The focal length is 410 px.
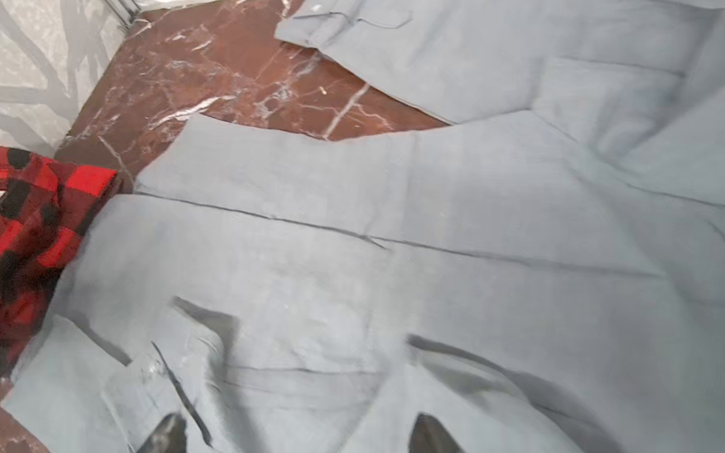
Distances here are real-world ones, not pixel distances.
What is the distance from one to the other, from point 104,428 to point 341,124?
0.322 metres

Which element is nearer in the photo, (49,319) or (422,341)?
(422,341)

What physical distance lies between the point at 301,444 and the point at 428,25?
359 millimetres

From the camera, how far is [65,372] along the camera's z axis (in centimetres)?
33.1

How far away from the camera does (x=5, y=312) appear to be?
1.068ft

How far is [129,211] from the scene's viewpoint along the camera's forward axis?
392 millimetres

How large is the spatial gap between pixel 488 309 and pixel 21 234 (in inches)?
15.62

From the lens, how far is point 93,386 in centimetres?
32.6

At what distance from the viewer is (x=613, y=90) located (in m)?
0.314

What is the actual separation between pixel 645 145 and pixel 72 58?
741mm

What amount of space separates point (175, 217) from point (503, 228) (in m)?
0.301

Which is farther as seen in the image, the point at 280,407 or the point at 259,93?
the point at 259,93

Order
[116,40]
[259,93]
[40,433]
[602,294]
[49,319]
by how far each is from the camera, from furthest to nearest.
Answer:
1. [116,40]
2. [259,93]
3. [49,319]
4. [40,433]
5. [602,294]

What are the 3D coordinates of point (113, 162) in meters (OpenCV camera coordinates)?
(-0.315, -0.075, 0.465)

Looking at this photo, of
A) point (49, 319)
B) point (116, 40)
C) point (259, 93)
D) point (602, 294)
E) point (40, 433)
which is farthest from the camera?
point (116, 40)

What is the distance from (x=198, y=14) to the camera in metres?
0.547

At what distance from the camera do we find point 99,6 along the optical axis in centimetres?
60.8

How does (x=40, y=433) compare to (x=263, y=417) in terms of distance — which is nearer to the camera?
(x=263, y=417)

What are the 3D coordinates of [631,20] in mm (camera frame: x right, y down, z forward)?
(196, -146, 335)

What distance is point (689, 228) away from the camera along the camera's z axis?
284mm

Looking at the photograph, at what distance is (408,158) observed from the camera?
0.345 meters

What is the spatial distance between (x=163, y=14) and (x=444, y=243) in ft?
1.826

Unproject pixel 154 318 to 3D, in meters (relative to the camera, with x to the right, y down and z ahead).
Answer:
(-0.190, 0.079, 0.349)
